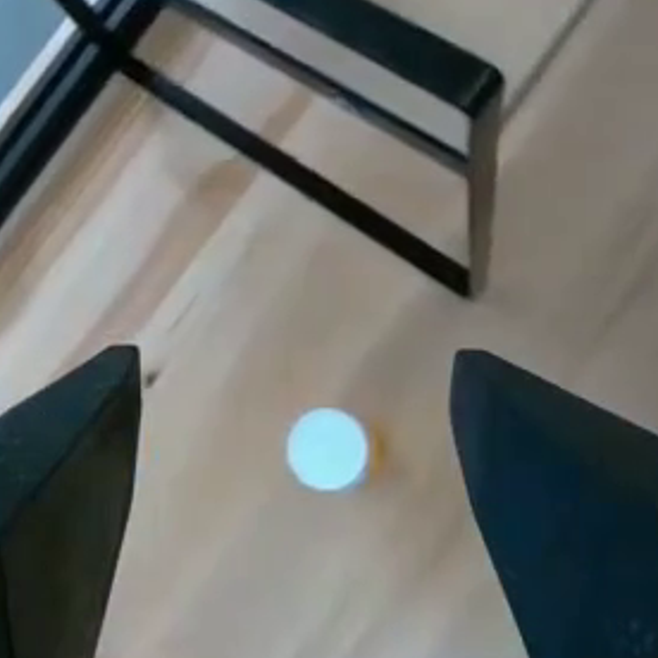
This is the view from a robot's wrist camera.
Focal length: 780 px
### Let's figure out how wide the white cap located at x=327, y=454 is. Use centimetres. Leave out the unit.
2.9

### Along the viewing direction, how far away is the white cap located at x=327, y=454, in centimetres? Leave out the unit.
25.0

